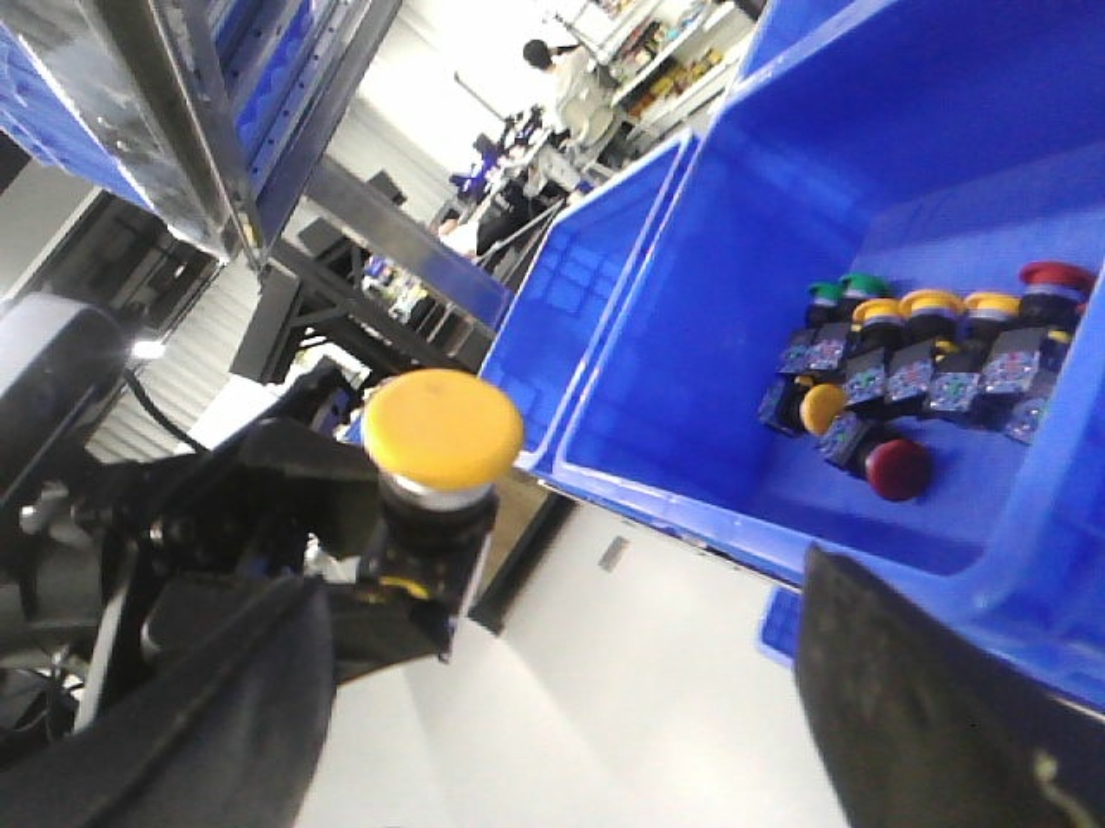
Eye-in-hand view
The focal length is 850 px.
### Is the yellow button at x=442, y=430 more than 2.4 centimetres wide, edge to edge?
Yes.

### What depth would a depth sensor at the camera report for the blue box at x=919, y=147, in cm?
Around 58.8 centimetres.

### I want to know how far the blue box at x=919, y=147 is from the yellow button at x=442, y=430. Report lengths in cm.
Around 51.4 centimetres.

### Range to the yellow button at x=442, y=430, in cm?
Around 19.6 centimetres.

